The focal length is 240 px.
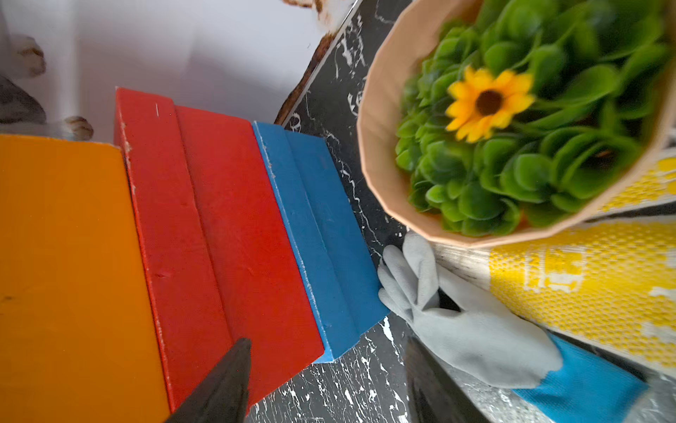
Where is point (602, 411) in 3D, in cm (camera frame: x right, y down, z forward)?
(20.2, 13.5, 17.4)

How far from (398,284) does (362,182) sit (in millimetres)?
131

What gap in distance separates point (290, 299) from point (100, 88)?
0.346 metres

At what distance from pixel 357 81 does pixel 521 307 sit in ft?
0.968

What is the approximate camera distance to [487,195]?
0.127m

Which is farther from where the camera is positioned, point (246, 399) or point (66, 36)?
point (66, 36)

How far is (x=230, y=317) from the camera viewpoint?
177 millimetres

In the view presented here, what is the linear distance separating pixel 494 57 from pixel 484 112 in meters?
0.023

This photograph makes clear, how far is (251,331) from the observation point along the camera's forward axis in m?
0.182

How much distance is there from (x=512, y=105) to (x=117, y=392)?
0.252 meters

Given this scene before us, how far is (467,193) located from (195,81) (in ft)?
1.232

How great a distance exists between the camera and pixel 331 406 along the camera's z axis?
0.393m

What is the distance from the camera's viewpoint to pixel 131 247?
6.69 inches

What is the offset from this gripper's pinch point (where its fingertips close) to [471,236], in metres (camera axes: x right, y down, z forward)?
(0.080, -0.039, 0.037)

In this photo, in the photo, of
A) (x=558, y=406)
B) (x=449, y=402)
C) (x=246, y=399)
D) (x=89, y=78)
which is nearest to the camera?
(x=449, y=402)

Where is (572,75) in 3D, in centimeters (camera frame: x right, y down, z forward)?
(10.2, -5.4, 9.8)

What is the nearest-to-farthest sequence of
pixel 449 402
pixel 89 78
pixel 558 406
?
pixel 449 402 < pixel 558 406 < pixel 89 78

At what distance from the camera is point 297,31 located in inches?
13.08

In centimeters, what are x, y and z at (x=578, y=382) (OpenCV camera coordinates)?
(19.4, 12.1, 18.3)

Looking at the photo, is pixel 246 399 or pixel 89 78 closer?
pixel 246 399

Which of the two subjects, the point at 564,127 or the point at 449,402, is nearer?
the point at 449,402

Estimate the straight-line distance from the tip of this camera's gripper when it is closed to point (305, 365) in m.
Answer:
0.125

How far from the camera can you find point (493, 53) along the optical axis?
4.35 inches

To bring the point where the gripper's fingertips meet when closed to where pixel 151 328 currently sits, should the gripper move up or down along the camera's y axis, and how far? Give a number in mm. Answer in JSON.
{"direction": "down", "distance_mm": 21}

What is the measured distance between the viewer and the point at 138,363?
0.489 ft

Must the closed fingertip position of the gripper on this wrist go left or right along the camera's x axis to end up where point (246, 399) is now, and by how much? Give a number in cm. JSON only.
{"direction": "left", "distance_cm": 3.1}

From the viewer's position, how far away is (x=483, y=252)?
0.691 ft
